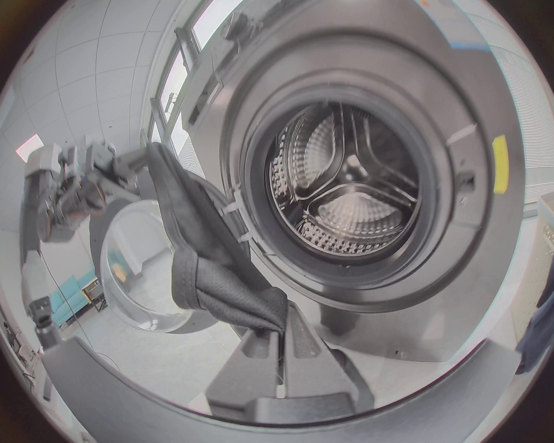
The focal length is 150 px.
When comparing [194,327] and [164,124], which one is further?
[164,124]

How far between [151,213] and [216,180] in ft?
0.558

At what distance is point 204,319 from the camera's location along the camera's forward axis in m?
0.331

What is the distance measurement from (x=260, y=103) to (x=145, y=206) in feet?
0.982

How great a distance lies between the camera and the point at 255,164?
27.5cm

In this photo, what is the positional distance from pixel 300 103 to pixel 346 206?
40.6cm

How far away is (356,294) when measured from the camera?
25.7cm

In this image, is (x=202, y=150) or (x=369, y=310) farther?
(x=202, y=150)

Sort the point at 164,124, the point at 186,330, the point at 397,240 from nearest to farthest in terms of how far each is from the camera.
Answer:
the point at 397,240
the point at 186,330
the point at 164,124

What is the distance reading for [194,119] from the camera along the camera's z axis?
0.954 ft

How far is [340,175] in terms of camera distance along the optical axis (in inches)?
17.35

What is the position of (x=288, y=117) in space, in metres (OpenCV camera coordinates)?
(0.016, -0.156, 0.196)

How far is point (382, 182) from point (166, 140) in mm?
3145

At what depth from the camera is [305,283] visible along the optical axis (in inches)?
13.42

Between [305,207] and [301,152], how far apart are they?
21.3cm

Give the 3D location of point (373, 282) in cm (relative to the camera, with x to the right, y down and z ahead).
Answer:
(15.7, 10.0, 21.0)

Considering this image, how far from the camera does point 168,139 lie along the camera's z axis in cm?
207.0

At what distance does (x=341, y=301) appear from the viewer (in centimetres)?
28.8

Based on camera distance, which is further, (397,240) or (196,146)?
(196,146)

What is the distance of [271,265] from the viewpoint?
38.9 cm

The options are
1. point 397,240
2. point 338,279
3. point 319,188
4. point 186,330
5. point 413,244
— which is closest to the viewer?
point 413,244

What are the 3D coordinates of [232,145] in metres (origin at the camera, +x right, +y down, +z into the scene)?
(-0.090, -0.153, 0.274)

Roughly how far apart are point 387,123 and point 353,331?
0.417 meters
